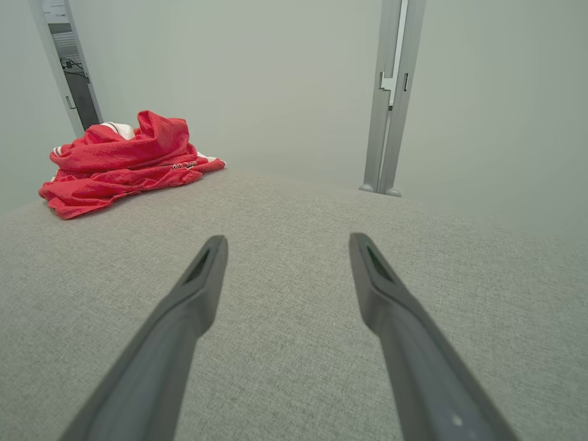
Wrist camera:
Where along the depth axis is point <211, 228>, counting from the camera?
0.366 meters

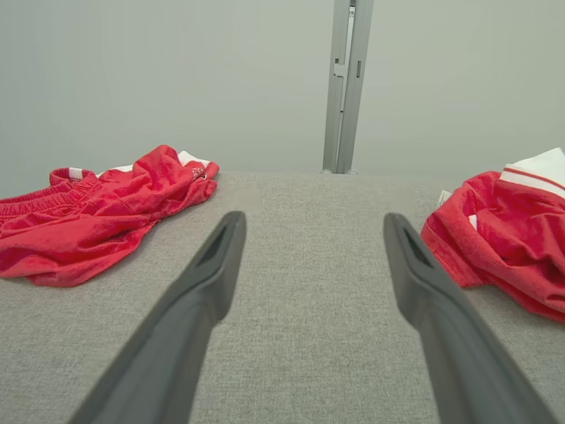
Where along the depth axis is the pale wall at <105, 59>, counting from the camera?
0.725 meters

